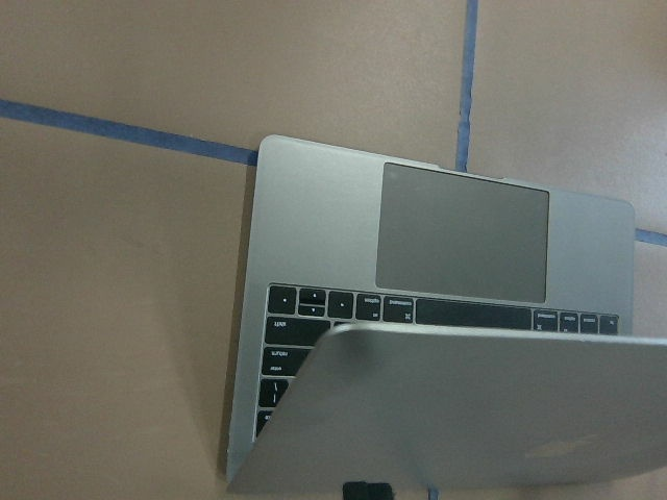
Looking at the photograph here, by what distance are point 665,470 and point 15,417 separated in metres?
0.469

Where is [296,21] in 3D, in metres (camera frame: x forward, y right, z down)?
(0.325, -0.025, -0.156)

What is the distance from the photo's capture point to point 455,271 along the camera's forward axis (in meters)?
0.337

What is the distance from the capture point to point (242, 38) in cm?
31.3

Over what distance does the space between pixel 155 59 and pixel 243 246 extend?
12.5 cm

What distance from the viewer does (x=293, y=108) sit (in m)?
0.320

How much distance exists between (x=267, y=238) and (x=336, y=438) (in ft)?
0.427

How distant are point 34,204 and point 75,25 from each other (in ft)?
0.356

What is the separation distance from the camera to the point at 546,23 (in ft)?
1.282

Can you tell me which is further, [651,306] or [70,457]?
[651,306]

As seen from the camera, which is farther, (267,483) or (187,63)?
(187,63)

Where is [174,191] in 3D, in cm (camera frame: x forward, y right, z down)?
(29.3, -9.6, -3.7)

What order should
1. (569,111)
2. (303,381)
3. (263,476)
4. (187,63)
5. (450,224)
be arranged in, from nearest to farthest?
(303,381) < (263,476) < (187,63) < (450,224) < (569,111)

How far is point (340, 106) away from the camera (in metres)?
0.330

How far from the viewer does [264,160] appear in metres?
0.301

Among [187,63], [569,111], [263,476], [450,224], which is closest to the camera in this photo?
[263,476]

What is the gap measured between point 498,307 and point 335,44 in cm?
21.7

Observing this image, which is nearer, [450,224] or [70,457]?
[70,457]

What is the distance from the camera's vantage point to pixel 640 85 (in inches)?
16.43

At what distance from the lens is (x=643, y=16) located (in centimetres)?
42.5

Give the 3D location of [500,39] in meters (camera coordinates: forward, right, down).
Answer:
(0.376, 0.129, -0.166)

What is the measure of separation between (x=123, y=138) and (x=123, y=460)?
0.186 meters

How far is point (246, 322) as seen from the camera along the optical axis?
0.291 meters
